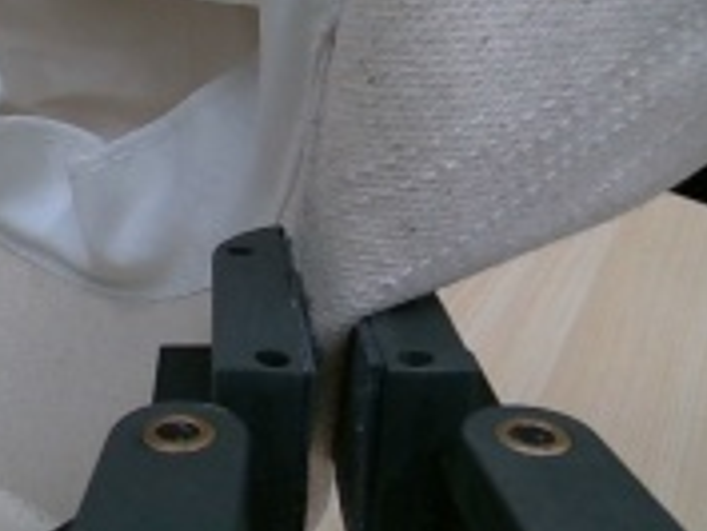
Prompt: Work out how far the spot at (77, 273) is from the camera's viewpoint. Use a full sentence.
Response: The camera depth at the spot at (77, 273) is 18.2 centimeters.

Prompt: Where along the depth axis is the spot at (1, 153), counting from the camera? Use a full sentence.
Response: The range from the camera to the spot at (1, 153) is 17.8 centimeters.

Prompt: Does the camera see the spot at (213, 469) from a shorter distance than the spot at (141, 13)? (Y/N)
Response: Y

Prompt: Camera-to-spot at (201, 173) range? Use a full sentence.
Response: The distance from the camera to the spot at (201, 173) is 17.6 centimeters.

